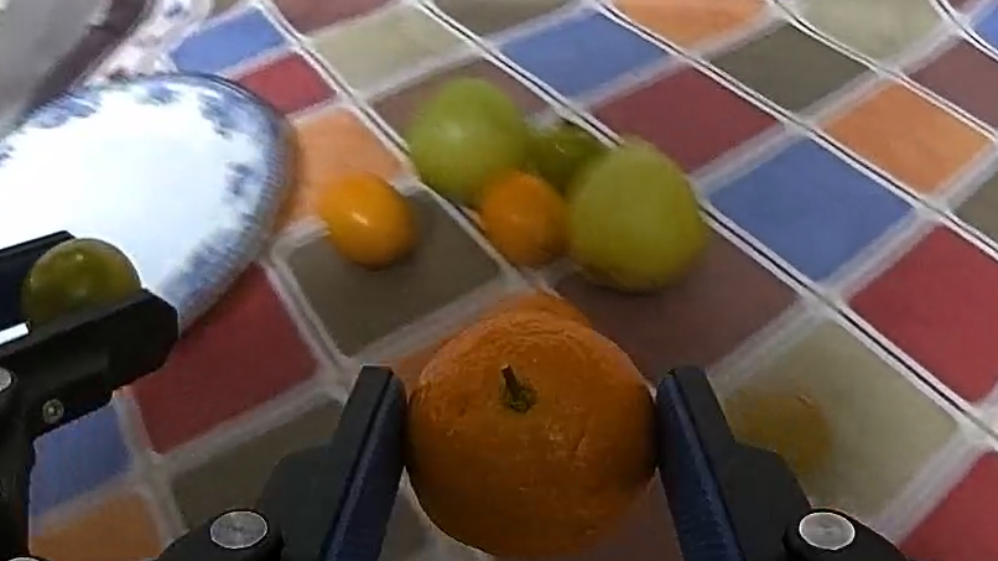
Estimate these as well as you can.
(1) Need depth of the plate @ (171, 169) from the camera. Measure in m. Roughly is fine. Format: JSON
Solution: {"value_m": 0.34}
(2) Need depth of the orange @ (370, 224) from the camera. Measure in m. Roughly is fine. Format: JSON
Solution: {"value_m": 0.28}
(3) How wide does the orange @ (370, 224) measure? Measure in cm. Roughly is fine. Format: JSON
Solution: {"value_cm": 4}
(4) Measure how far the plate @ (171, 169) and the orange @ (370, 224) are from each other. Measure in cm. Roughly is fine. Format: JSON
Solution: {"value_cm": 13}
